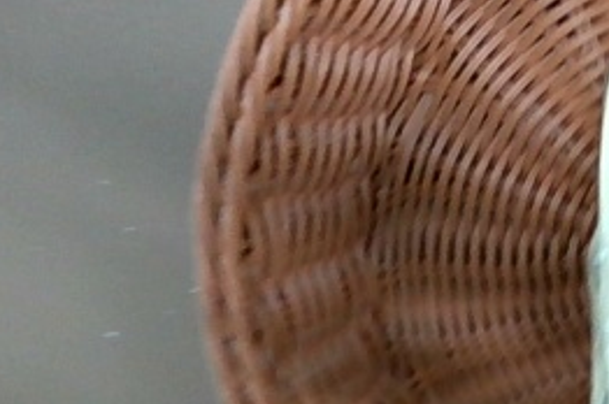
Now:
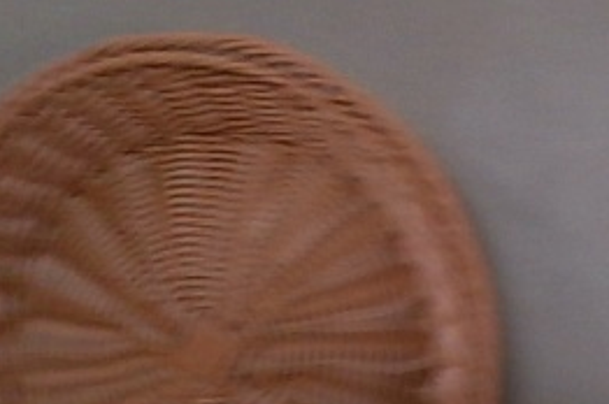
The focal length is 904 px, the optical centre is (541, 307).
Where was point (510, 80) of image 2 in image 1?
out of view
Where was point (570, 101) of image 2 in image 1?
out of view
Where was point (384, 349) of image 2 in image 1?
out of view
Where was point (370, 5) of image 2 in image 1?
out of view
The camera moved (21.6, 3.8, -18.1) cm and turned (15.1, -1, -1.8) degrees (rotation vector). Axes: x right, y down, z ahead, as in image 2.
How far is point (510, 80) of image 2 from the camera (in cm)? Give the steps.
Match in image 1: out of view, so can't triangulate
Depth by eye: about 43.6 cm
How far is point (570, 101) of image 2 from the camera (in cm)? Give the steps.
Match in image 1: out of view, so can't triangulate
Depth by eye: about 43.3 cm
